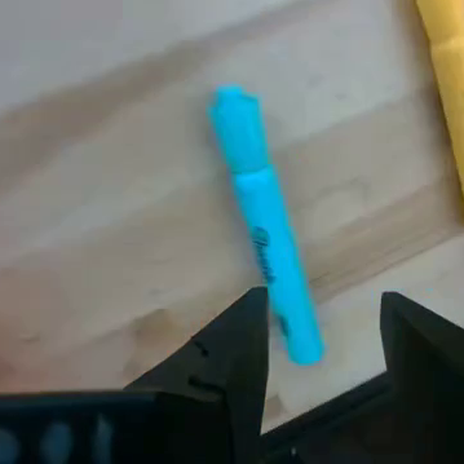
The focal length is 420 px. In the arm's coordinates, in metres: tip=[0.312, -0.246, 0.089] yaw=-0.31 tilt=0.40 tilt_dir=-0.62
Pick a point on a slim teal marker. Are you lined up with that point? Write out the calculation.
Slim teal marker: at (261, 257)
Where the gripper would land: (264, 225)
Gap right in the picture ≈ 0.000 m
Gap up in the picture ≈ -0.015 m
Picture right, in the arm's axes = (cos(yaw), sin(yaw)) = (cos(-0.31), sin(-0.31)) = (0.952, -0.305)
Picture up, in the arm's axes = (-sin(yaw), cos(yaw)) = (0.305, 0.952)
Move = gap right · picture right + gap up · picture up = 0.000 · (0.952, -0.305) + (-0.015) · (0.305, 0.952) = (-0.005, -0.014) m
New position = tip + move = (0.312, -0.246) + (-0.005, -0.014) = (0.307, -0.260) m
Length of the move = √((-0.005)² + (-0.014)²) = 0.015 m
Lined up (within 0.02 m)? 0.015 < 0.02, so yes
